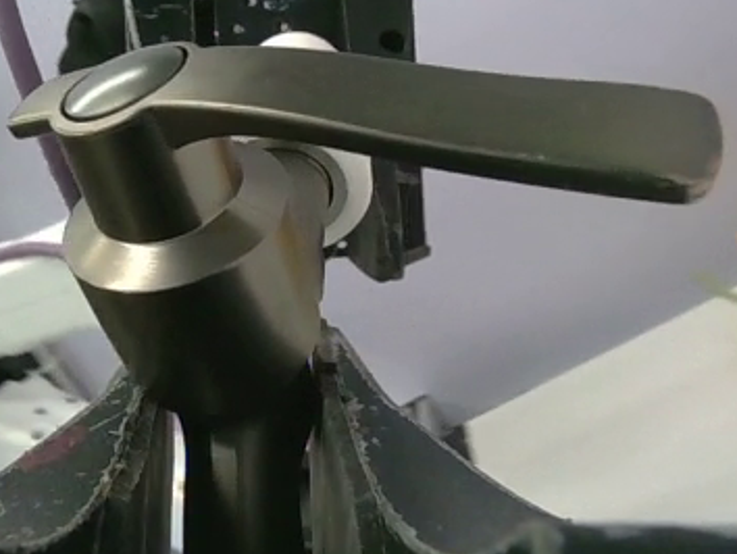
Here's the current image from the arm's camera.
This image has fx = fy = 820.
From the camera, how far is the spot at pixel (386, 303)? Answer in millimetres. A rough figure will do. Answer: The camera is 760 mm from the spot at pixel (386, 303).
Distance of the spot at pixel (725, 365) from camera < 800 mm? Answer: yes
Guess how far the spot at pixel (313, 552) is from the lens. Answer in millimetres. A rough figure will do. Answer: It's 120 mm away.
If I drew a straight line from the spot at pixel (11, 84) to the spot at pixel (386, 303), how long would it be? Answer in millimetres. A rough figure will do. Answer: Just about 387 mm.
Say the depth of the spot at pixel (509, 517). Answer in millimetres. A rough figure will do. Answer: About 72 mm.
Is it more than 930 mm from the camera to the spot at pixel (613, 488)? Answer: no
What's the range from the camera to the spot at pixel (90, 446)? Answer in millimetres. A rough figure will do. Answer: Looks like 89 mm.
Is the spot at pixel (11, 84) in excess of 460 mm from the lens? Answer: yes
